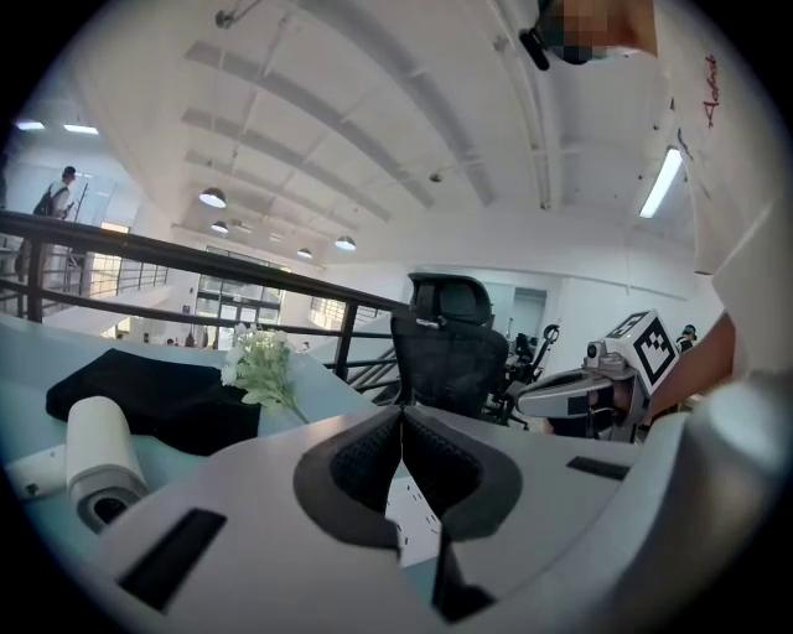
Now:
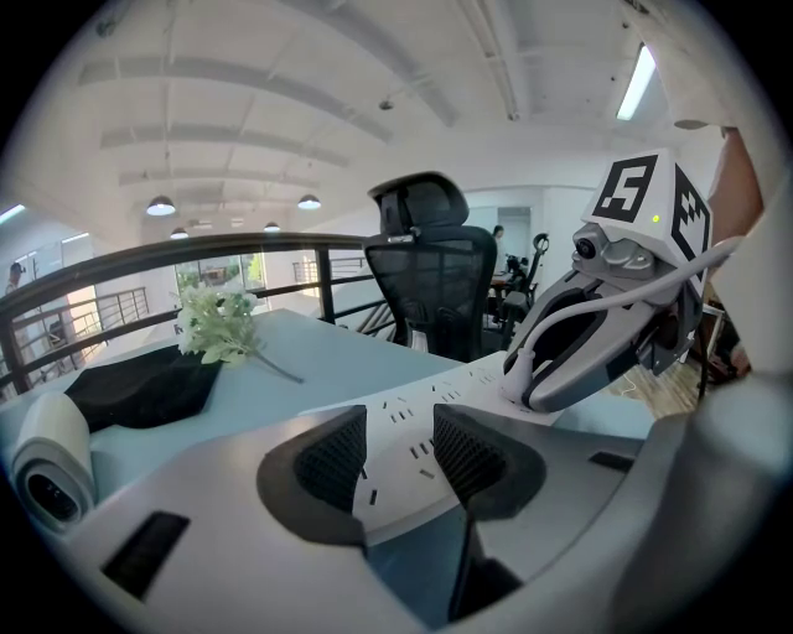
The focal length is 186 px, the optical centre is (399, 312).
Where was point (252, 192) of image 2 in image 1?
[298, 217]
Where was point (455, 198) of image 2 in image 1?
[481, 301]
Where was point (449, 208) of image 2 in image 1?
[474, 308]
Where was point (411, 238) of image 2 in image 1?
[437, 325]
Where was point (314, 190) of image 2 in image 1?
[353, 233]
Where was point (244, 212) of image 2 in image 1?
[285, 231]
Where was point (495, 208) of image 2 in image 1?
[513, 287]
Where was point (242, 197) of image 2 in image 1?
[287, 218]
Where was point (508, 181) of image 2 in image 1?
[530, 266]
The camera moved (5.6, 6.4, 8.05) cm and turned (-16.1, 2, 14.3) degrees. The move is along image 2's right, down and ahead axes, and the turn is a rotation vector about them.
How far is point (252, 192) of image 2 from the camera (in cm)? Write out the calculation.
Match in image 1: (298, 217)
Lens distortion: too large to triangulate
Depth by eye ≈ 402.3 cm
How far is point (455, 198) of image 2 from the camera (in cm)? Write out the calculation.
Match in image 1: (481, 301)
Lens distortion: too large to triangulate
Depth by eye ≈ 47.5 cm
